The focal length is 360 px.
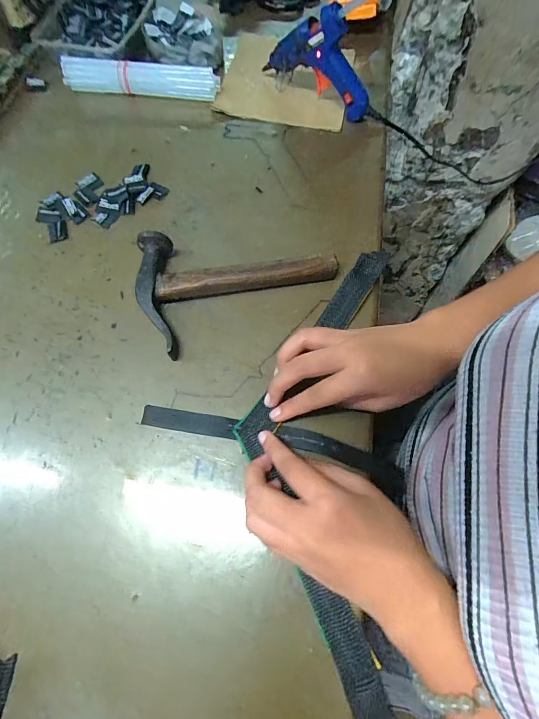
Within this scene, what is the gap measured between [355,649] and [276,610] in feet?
0.184

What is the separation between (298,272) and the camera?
335 millimetres

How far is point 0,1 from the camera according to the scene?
0.436 meters

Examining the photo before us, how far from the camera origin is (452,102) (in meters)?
0.439

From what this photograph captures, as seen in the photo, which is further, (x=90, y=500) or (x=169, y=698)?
(x=90, y=500)

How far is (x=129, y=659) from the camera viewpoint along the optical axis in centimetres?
24.4

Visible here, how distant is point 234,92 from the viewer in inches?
18.06

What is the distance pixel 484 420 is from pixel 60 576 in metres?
0.304

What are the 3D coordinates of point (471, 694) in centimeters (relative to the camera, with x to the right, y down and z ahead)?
(11.0, 18.3, 19.6)

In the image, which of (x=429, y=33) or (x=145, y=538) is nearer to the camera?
(x=145, y=538)

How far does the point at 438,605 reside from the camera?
20.7 centimetres

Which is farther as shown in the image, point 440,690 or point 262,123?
point 262,123

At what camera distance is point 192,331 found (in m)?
0.332

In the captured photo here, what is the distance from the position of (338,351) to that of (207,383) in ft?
0.382

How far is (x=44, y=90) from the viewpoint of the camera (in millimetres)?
474

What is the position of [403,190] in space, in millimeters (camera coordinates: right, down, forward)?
(211, -265, 566)

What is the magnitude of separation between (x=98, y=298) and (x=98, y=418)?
0.121m

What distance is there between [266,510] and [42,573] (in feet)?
0.577

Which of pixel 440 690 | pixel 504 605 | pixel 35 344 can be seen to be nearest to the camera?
pixel 504 605

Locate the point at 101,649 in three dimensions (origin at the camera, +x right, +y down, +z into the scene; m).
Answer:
(-0.115, 0.197, 0.245)

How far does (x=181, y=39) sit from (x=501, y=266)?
622mm

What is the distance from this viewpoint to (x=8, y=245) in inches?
14.60

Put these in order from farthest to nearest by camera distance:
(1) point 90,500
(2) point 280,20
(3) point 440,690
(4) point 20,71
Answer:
(2) point 280,20
(4) point 20,71
(1) point 90,500
(3) point 440,690
